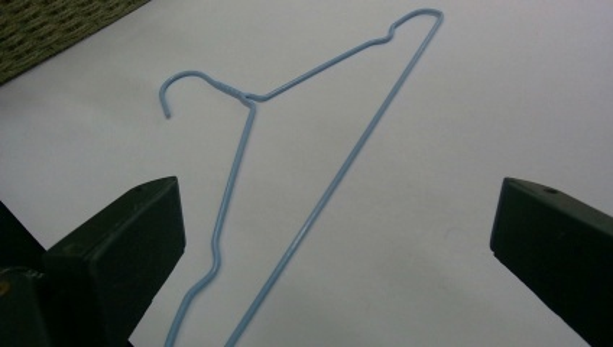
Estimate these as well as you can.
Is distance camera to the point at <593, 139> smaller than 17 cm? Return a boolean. false
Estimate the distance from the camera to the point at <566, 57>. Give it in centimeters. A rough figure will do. 29
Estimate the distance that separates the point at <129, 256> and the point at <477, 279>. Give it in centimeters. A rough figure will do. 20
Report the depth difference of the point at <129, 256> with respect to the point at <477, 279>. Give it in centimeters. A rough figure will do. -13
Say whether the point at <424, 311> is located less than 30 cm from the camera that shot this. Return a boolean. true
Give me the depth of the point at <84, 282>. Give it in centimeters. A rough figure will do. 6
